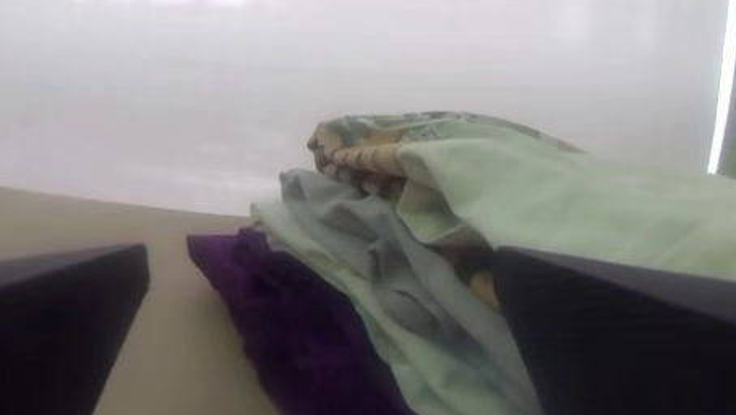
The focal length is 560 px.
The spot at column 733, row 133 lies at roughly 70.9 cm from the camera.
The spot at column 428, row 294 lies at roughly 23.2 cm from the camera.
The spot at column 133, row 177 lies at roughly 67.3 cm from the camera.
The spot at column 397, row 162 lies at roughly 25.2 cm from the camera.
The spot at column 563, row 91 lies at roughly 67.3 cm from the camera.
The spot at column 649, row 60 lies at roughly 66.5 cm from the camera.
